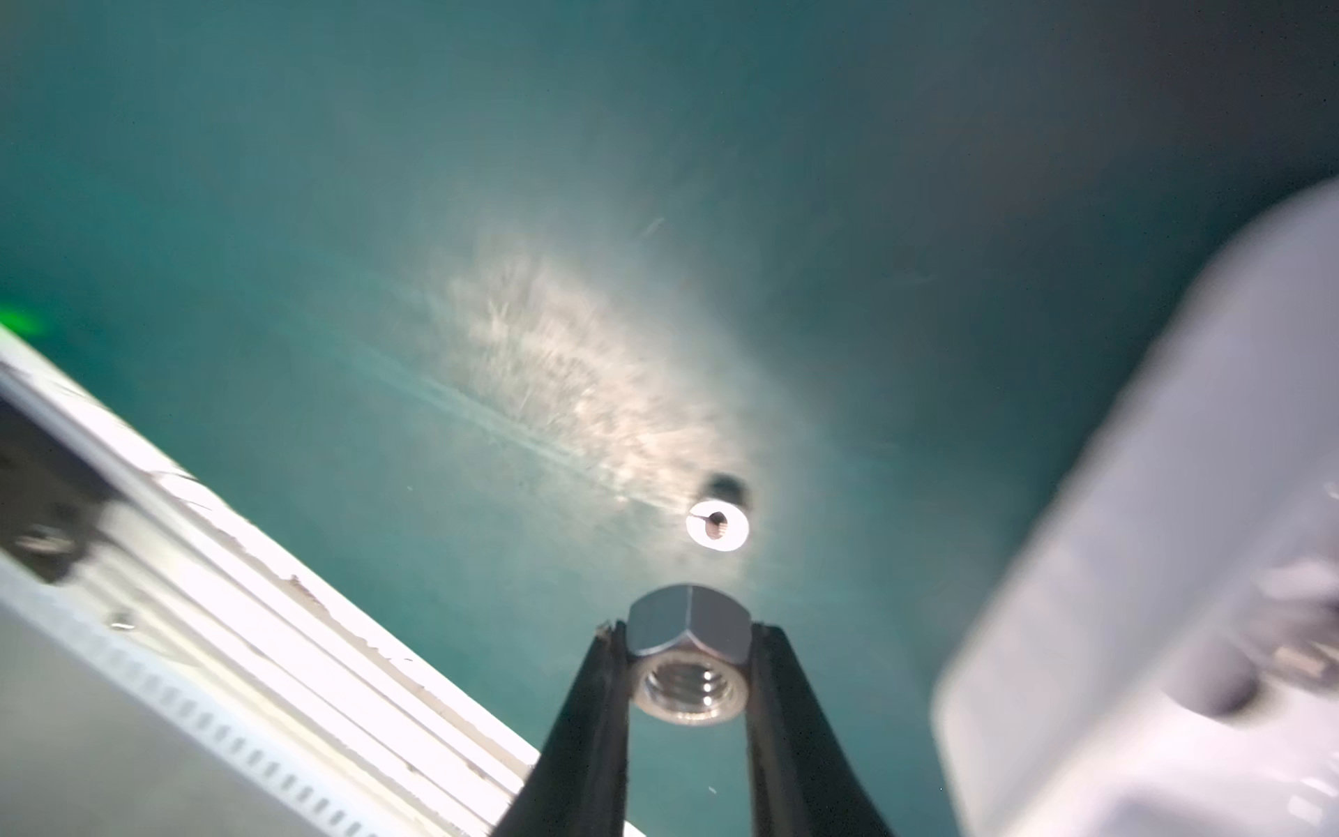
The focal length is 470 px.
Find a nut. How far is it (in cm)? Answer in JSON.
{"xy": [690, 629], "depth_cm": 8.5}
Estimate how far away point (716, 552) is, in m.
0.182
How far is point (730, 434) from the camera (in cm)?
16.7
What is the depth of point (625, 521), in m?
0.183
